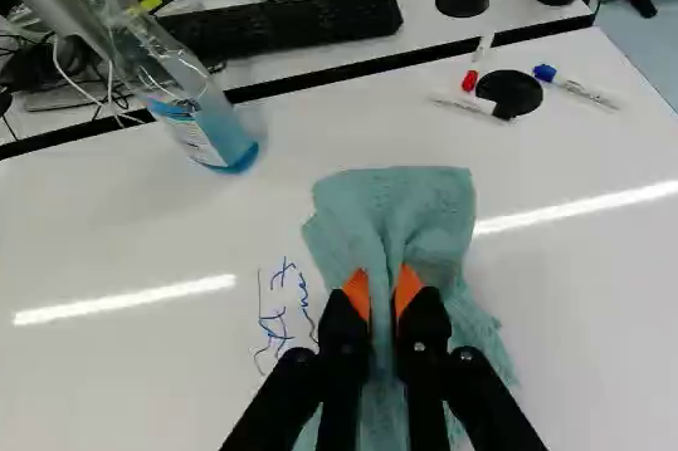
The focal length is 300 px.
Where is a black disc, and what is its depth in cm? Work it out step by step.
Location: (462, 1)
Edges: (435, 1), (488, 1)
Size in the image = 488 − 435 = 53 px
True size ≈ 8.8 cm
Depth = focal length × true size ÷ size in the image = 300 × 8.8 ÷ 53 = 49.8 cm
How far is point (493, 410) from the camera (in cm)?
10.0
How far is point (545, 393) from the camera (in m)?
0.26
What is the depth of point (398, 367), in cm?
12.6
